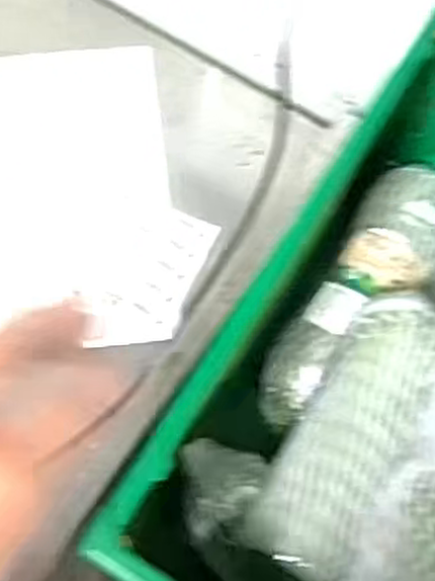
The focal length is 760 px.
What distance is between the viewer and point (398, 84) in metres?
0.459

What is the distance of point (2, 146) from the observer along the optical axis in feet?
2.157

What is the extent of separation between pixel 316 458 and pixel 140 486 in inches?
4.91

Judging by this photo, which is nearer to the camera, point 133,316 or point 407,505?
point 407,505

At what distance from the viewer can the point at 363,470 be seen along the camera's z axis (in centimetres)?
44.7

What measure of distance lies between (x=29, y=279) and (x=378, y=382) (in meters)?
0.290

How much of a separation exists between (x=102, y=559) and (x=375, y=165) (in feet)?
1.286

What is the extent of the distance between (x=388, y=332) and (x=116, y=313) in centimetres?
21.6

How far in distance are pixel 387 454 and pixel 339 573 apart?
0.074 meters

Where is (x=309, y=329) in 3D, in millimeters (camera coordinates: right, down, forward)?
(64, 27, 543)

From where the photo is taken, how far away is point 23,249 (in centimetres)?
61.6

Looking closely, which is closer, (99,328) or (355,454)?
(355,454)

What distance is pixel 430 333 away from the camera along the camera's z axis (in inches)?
18.83

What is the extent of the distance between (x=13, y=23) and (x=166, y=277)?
0.305 meters

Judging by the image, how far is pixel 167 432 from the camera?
374mm

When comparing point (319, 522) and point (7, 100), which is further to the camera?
point (7, 100)

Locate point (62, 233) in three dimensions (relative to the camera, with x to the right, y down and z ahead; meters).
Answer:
(-0.129, -0.048, 0.624)

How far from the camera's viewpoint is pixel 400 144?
1.995ft

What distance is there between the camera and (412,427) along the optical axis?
463 millimetres

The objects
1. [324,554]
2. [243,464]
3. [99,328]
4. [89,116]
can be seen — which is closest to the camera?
[324,554]

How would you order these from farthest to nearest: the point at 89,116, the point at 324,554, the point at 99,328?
the point at 89,116 > the point at 99,328 > the point at 324,554

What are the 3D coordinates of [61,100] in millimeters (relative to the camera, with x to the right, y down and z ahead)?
(-142, -173, 678)

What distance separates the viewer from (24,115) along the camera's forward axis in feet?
2.202
